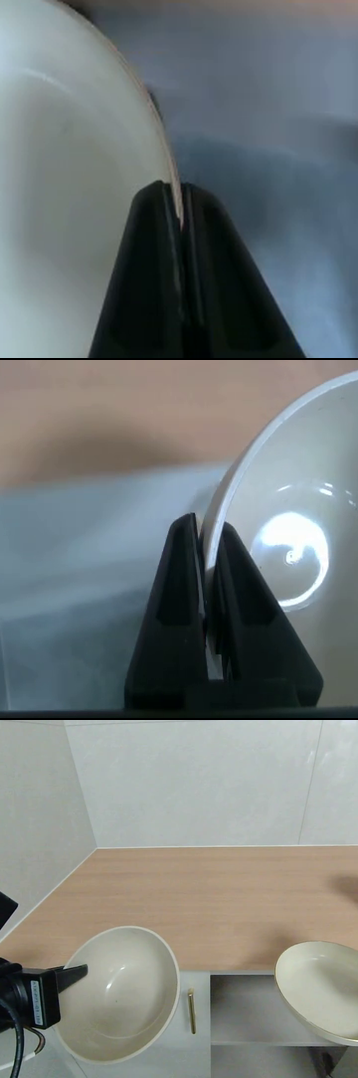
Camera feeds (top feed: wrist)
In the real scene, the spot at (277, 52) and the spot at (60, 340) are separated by 469mm, point to point.
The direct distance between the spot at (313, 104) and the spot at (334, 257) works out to 449mm.
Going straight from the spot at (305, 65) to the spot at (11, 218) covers 454mm.
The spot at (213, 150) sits 969mm from the camera.
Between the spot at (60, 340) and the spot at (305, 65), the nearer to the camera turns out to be the spot at (60, 340).
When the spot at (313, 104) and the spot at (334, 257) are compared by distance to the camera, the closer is the spot at (313, 104).
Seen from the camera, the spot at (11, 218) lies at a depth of 156mm.
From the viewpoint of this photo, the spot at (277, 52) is 555mm away.
